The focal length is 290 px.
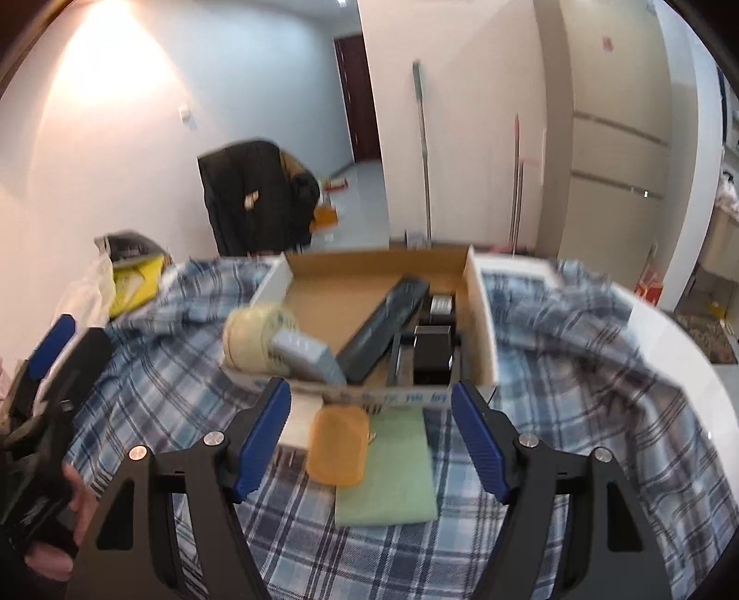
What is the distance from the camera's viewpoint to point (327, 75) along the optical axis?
9.457 ft

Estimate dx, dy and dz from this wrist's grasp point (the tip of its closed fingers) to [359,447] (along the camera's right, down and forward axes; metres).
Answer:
(-0.008, 0.061, 0.053)

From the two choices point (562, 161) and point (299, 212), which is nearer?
point (562, 161)

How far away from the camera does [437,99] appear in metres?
1.17

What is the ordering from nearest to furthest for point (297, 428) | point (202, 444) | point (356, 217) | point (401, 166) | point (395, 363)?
point (202, 444)
point (297, 428)
point (395, 363)
point (401, 166)
point (356, 217)

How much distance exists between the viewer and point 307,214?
148.9cm

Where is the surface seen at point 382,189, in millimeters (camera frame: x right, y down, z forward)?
(154, -1281, 2880)

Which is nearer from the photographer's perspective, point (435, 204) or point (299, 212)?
point (299, 212)

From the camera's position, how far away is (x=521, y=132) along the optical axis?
1.13 m

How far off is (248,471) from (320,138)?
375.1 centimetres

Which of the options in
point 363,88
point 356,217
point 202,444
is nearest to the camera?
point 202,444

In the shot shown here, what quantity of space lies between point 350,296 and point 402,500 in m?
0.23

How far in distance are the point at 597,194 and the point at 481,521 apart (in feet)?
4.11

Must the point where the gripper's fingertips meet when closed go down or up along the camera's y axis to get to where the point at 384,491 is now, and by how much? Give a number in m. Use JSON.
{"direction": "down", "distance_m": 0.091}

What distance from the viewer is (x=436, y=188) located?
151.2 centimetres

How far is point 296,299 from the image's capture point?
353 mm

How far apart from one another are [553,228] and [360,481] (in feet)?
4.65

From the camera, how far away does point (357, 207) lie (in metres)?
2.57

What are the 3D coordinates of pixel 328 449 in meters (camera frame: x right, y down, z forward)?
(-0.028, 0.101, 0.184)

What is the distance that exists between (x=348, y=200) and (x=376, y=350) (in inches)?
109.07

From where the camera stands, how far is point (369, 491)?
17.0cm

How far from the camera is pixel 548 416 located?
196mm

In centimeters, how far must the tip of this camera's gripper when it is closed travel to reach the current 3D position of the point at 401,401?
9.7

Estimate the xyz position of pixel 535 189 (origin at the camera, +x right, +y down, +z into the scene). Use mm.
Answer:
(939, -667, 1294)

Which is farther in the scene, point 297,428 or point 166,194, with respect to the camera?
point 166,194

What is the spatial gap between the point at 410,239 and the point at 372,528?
1.75 m

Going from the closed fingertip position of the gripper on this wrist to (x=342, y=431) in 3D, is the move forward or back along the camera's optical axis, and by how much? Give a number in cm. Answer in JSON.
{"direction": "forward", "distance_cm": 6.4}
